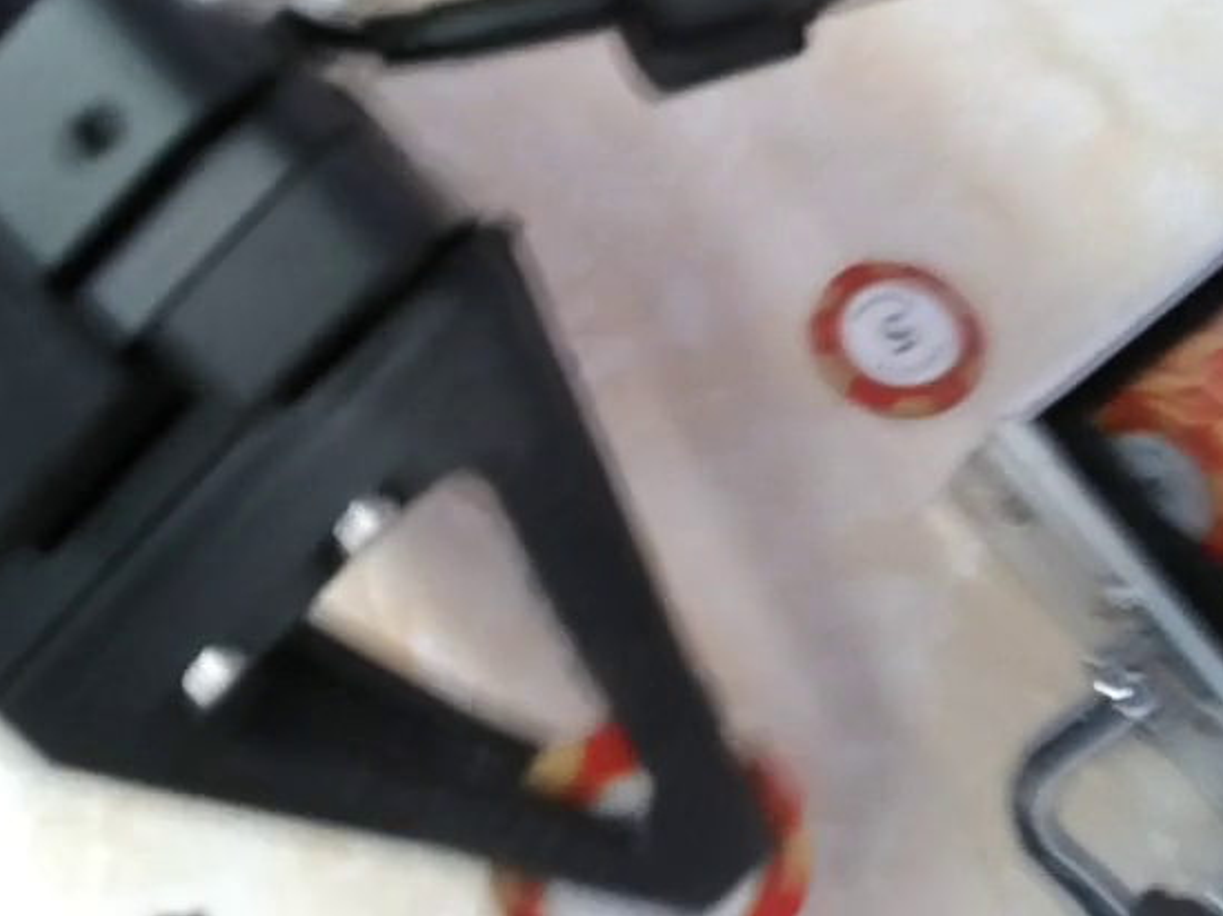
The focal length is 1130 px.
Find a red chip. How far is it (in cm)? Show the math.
Position in the image: (897, 339)
Opposite edges: (822, 302), (977, 380)
Size in the image = √((977 - 822)² + (380 - 302)²) = 174 px
True size ≈ 3.9 cm
Distance = focal length × true size / size in the image = 1130 × 3.9 / 174 = 25.3 cm
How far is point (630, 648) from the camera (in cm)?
10.8
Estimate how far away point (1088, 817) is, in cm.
20.5
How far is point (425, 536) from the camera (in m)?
0.220
